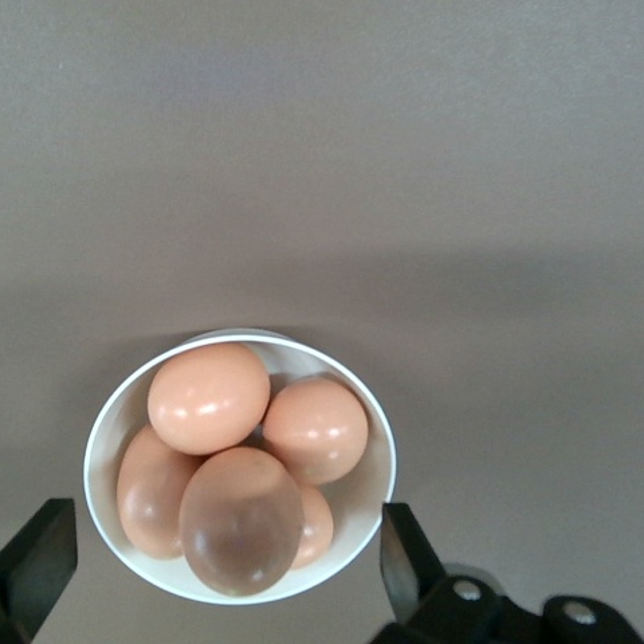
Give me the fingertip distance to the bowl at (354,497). Around 3 inches.
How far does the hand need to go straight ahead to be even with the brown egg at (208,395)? Around 1 inch.
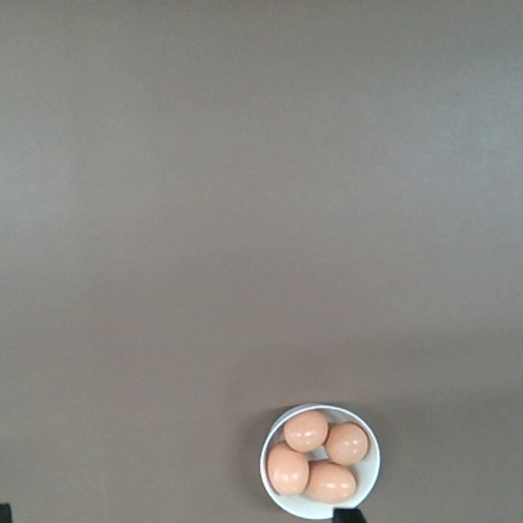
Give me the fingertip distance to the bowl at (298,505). Around 16 inches.
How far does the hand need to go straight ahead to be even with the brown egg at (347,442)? Around 14 inches.
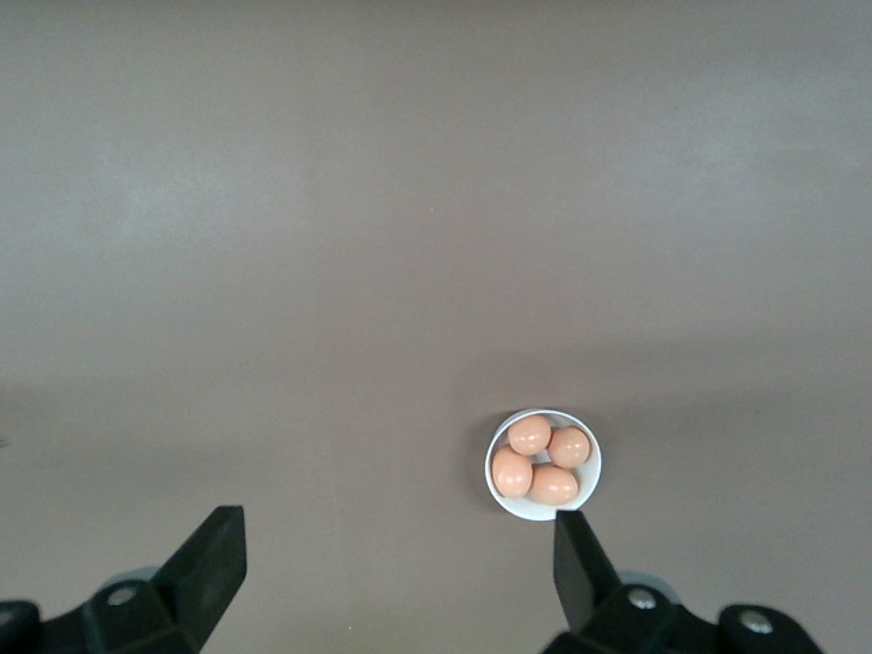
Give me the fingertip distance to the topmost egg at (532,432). Around 15 inches.
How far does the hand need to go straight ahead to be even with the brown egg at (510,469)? Around 14 inches.
